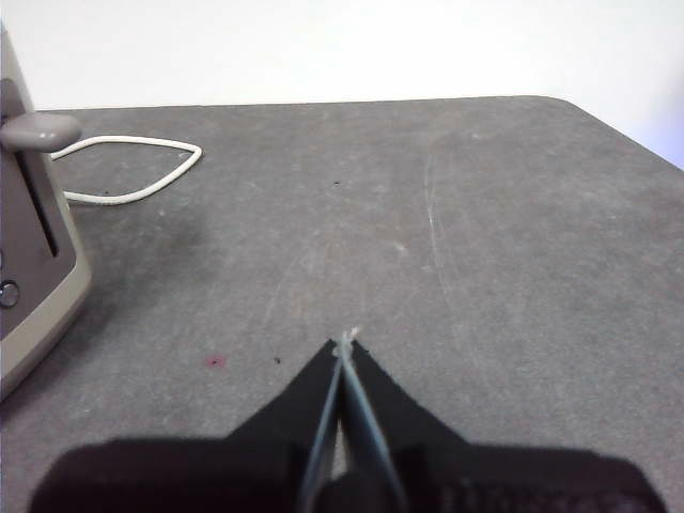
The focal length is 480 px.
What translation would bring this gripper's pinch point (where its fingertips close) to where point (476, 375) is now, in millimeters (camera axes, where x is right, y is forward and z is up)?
(73, 146, -44)

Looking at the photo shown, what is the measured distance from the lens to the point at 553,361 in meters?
0.289

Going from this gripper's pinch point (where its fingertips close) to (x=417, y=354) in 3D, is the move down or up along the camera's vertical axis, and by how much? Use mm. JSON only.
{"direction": "down", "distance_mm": 35}

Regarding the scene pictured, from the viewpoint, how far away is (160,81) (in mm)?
694

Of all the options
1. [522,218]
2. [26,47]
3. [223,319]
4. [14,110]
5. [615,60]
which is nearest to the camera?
[14,110]

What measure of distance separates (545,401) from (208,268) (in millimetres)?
247

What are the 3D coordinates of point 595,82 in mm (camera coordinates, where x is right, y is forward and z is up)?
(378, 747, 266)

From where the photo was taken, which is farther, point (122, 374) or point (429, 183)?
point (429, 183)

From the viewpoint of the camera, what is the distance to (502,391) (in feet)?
0.886

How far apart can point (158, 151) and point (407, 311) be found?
38.6cm

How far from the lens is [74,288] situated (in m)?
0.291

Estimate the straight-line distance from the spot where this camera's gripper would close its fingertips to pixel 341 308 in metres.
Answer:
0.195

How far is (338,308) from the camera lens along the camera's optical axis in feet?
1.078

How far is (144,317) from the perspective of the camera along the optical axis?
0.319 metres

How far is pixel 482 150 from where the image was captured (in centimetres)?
57.1

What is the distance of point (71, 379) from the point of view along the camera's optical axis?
27.5cm

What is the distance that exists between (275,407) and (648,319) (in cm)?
31.4

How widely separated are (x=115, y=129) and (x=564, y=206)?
54.2 cm

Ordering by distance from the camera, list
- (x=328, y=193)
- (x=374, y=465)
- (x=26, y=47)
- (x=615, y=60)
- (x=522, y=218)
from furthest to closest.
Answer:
(x=615, y=60) > (x=26, y=47) > (x=328, y=193) > (x=522, y=218) > (x=374, y=465)

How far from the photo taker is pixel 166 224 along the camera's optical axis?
0.421 metres

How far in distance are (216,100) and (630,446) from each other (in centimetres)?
66.6

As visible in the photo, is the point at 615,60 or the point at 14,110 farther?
the point at 615,60

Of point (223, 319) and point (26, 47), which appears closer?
point (223, 319)

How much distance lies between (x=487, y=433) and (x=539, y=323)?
10.0 cm

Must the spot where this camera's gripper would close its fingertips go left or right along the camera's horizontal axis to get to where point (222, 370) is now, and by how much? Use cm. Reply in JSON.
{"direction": "left", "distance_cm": 7.4}

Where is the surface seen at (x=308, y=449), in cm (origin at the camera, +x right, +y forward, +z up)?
(-0.7, 7.6, -3.0)

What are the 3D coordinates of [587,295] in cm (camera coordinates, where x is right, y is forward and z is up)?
(16.7, 34.2, -2.9)
